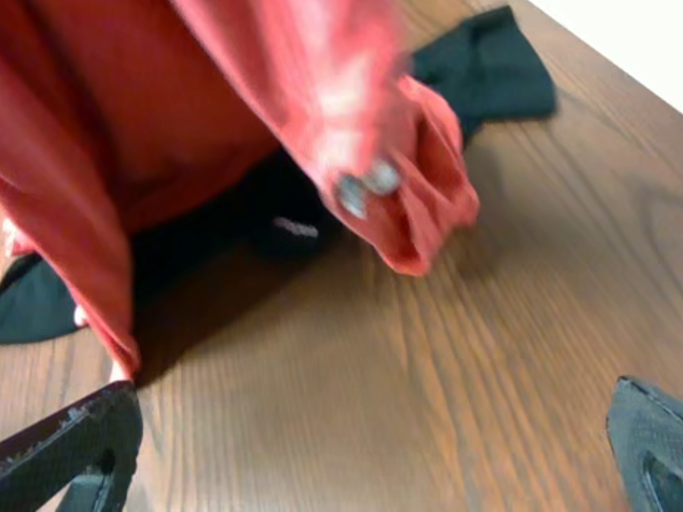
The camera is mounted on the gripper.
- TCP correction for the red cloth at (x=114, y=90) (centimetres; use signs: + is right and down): [-17.9, -3.1]
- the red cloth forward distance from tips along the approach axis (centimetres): 27.0
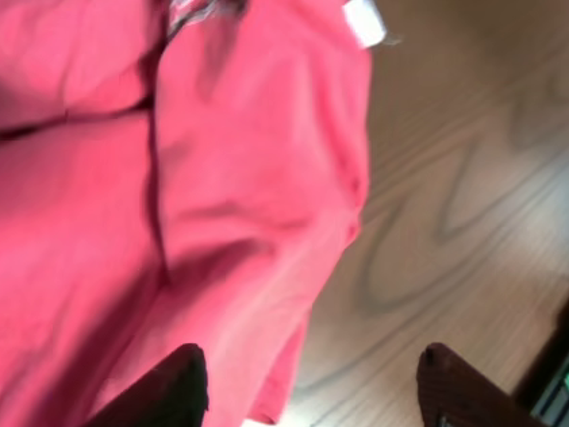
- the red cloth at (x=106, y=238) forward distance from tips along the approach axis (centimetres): 15.0
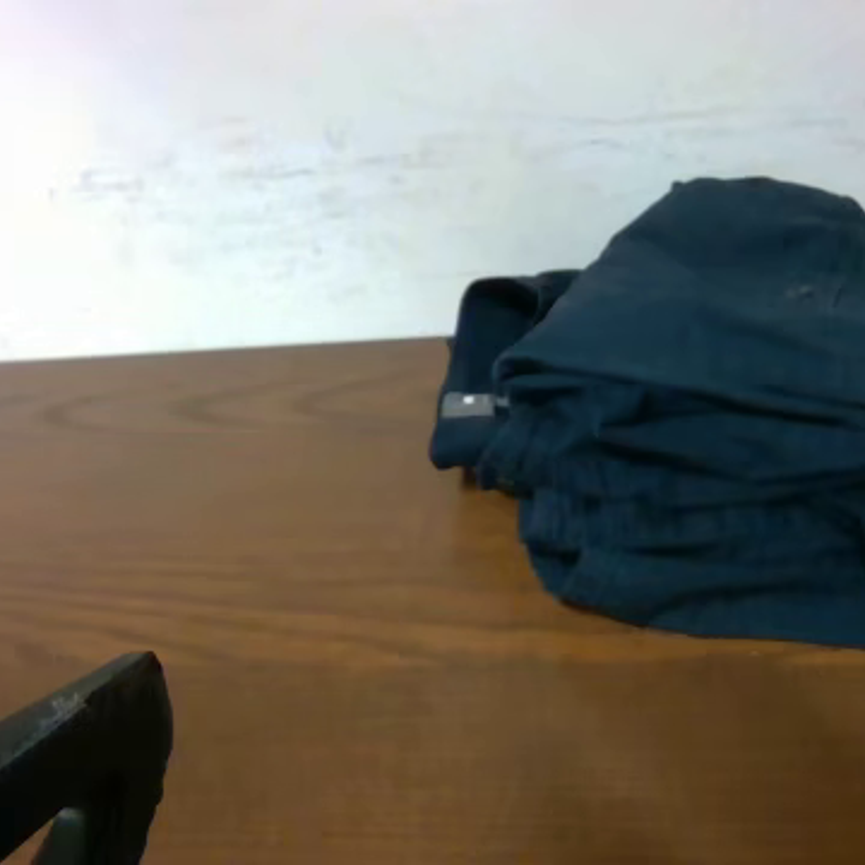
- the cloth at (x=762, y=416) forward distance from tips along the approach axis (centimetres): 24.8
